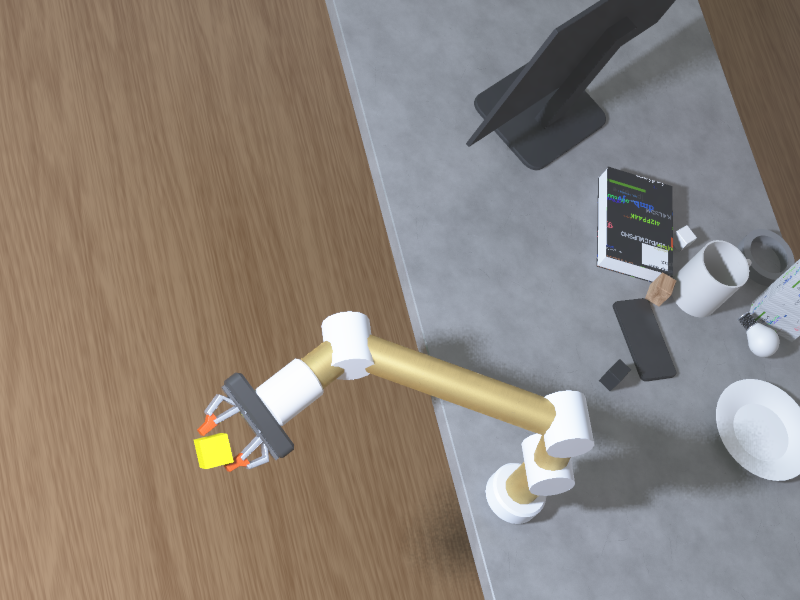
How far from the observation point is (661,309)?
3470 millimetres

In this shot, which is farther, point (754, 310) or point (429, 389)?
point (754, 310)

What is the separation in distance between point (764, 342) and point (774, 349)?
2.4 cm

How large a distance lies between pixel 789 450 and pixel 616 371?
346 millimetres

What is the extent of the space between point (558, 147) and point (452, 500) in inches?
31.29

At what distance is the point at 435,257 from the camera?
3.334 m

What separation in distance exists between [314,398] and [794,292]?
974 millimetres

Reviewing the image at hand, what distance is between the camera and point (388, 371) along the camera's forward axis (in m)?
2.908

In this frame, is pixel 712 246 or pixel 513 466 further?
pixel 712 246

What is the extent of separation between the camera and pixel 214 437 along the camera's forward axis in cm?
284.6

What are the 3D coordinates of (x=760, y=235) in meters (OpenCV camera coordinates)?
(0.636, -0.114, 3.610)

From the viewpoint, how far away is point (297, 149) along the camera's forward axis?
4.222 metres

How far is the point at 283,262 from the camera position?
4073mm

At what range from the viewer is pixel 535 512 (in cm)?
313.1

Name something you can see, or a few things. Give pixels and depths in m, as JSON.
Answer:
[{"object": "cube", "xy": [213, 450], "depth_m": 2.845}, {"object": "phone", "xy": [644, 339], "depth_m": 3.413}]

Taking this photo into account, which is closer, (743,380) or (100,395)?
(743,380)

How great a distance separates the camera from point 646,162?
3619 millimetres

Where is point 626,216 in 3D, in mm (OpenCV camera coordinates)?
(387, -142, 3491)
